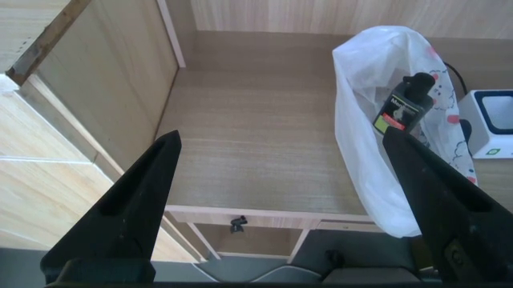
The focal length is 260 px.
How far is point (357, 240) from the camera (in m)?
1.062
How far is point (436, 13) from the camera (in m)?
0.598
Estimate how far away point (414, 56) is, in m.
0.460
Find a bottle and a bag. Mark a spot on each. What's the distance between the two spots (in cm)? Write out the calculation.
Bottle: at (409, 103), depth ≈ 41.2 cm
Bag: at (389, 53), depth ≈ 48.7 cm
Difference across the image ≈ 10.7 cm
Depth difference = 48.7 − 41.2 = 7.5 cm
Distance = √(difference across the image² + depth difference²) = √(10.7² + 7.5²) = 13.1 cm
